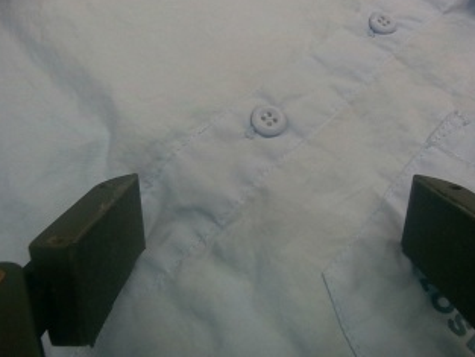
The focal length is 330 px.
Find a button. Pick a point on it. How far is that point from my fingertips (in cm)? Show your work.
Where the fingertips would meet: pixel (269, 193), depth ~ 11.2 cm
Button: pixel (269, 122), depth ~ 13.7 cm
Ahead = object depth - fingertip depth = 13.7 - 11.2 = 2.5 cm
Right of the fingertips ~ 0.2 cm
Down from the fingertips ~ -2.8 cm
Straight-line distance = sqrt(ahead**2 + right**2 + down**2) = sqrt(2.5**2 + 0.2**2 + (-2.8)**2) = 3.8 cm
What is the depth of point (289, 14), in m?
0.174
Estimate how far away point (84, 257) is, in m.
0.064
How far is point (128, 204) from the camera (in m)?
0.084
